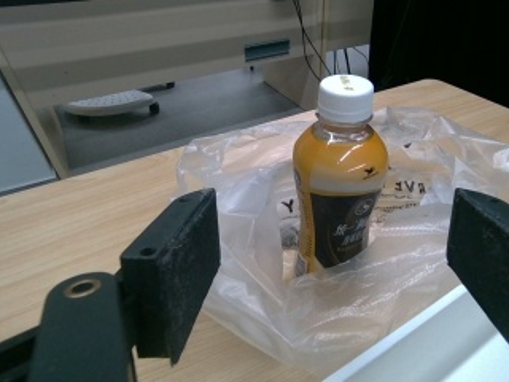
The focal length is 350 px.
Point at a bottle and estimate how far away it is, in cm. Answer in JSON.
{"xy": [341, 155], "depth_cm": 19.1}
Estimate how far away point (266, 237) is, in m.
0.23
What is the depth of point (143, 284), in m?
0.07
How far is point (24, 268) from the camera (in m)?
0.29
